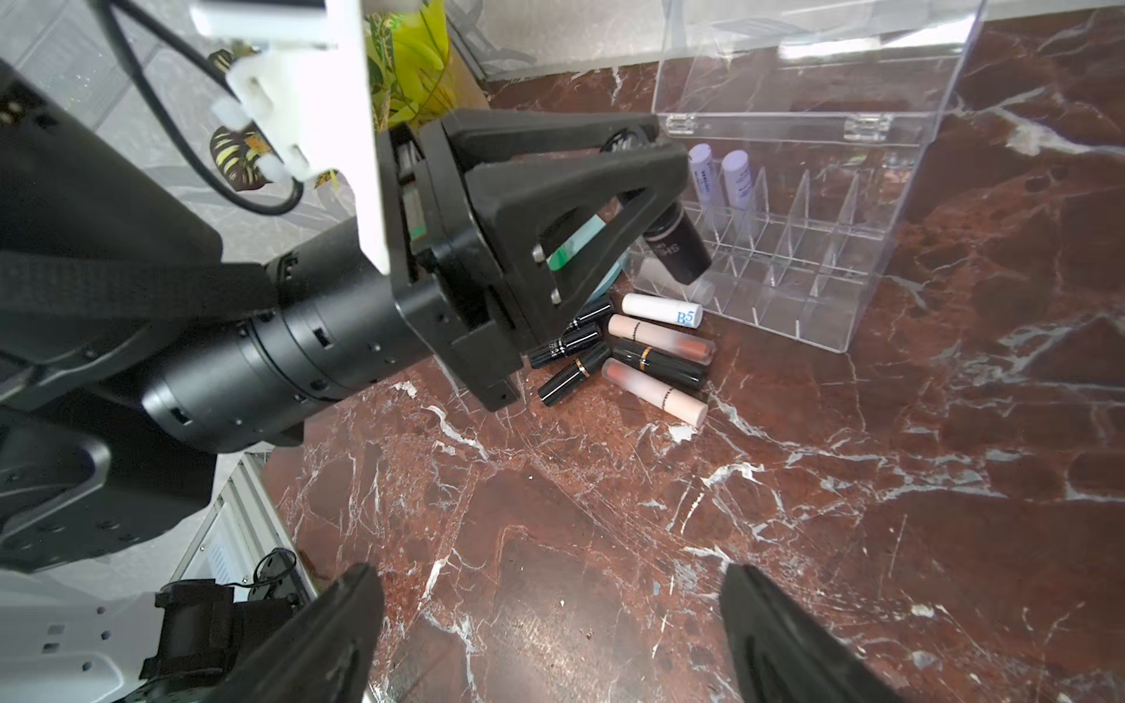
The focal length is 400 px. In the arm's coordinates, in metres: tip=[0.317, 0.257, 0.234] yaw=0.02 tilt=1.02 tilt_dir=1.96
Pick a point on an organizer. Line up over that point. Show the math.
Organizer: at (853, 304)
Spot straight below the gripper: (717, 570)
Error right in the picture ≈ 0.119 m
Error up in the picture ≈ 0.161 m
Picture right, in the arm's axes = (cos(yaw), sin(yaw)) = (cos(0.02), sin(0.02)) = (1.000, 0.020)
Picture up, in the arm's axes = (-sin(yaw), cos(yaw)) = (-0.020, 1.000)
Move = error right * picture right + error up * picture up = 0.119 * (1.000, 0.020) + 0.161 * (-0.020, 1.000) = (0.116, 0.163) m
Target = tip + move = (0.317, 0.257) + (0.116, 0.163) = (0.433, 0.420) m
Distance to move = sqrt(0.116^2 + 0.163^2) = 0.200 m
Lined up before the move (within 0.02 m)? 0.200 >= 0.02, so no
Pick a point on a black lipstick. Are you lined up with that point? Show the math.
Black lipstick: at (678, 251)
Spot straight below the gripper: (717, 570)
Error right in the picture ≈ 0.032 m (measured parallel to the ground, though from here the point appears left of the landing spot)
Error up in the picture ≈ 0.120 m
Picture right, in the arm's axes = (cos(yaw), sin(yaw)) = (cos(0.02), sin(0.02)) = (1.000, 0.020)
Picture up, in the arm's axes = (-sin(yaw), cos(yaw)) = (-0.020, 1.000)
Move = error right * picture right + error up * picture up = 0.032 * (1.000, 0.020) + 0.120 * (-0.020, 1.000) = (0.030, 0.121) m
Target = tip + move = (0.317, 0.257) + (0.030, 0.121) = (0.347, 0.378) m
Distance to move = sqrt(0.030^2 + 0.121^2) = 0.125 m
Lined up (within 0.02 m)? 0.125 >= 0.02, so no
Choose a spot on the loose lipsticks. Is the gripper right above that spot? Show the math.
Loose lipsticks: at (644, 359)
Spot straight below the gripper: (717, 570)
Error right in the picture ≈ -0.030 m
Error up in the picture ≈ 0.147 m
Picture right, in the arm's axes = (cos(yaw), sin(yaw)) = (cos(0.02), sin(0.02)) = (1.000, 0.020)
Picture up, in the arm's axes = (-sin(yaw), cos(yaw)) = (-0.020, 1.000)
Move = error right * picture right + error up * picture up = -0.030 * (1.000, 0.020) + 0.147 * (-0.020, 1.000) = (-0.033, 0.146) m
Target = tip + move = (0.317, 0.257) + (-0.033, 0.146) = (0.284, 0.403) m
Distance to move = sqrt((-0.033)^2 + 0.146^2) = 0.150 m
Lined up (within 0.02 m)? 0.150 >= 0.02, so no
